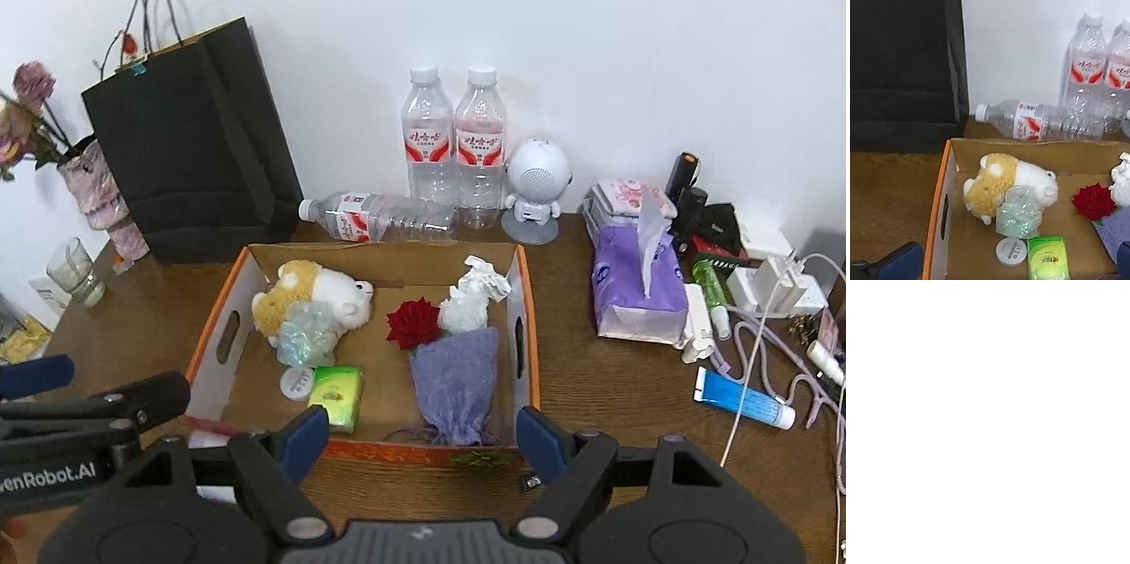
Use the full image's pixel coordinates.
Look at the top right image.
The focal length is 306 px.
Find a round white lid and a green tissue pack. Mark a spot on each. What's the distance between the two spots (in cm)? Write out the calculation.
Round white lid: at (1011, 251), depth ≈ 39.2 cm
Green tissue pack: at (1048, 261), depth ≈ 37.1 cm
Difference across the image ≈ 4.7 cm
Depth difference = 39.2 − 37.1 = 2.1 cm
Straight-line distance = √(difference across the image² + depth difference²) = √(4.7² + 2.1²) = 5.1 cm
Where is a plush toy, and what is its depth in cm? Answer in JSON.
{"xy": [1010, 182], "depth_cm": 42.4}
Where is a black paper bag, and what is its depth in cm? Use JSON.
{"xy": [880, 51], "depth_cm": 38.7}
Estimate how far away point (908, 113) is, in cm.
46.6
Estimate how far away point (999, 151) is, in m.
0.46
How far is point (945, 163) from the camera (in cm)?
41.0
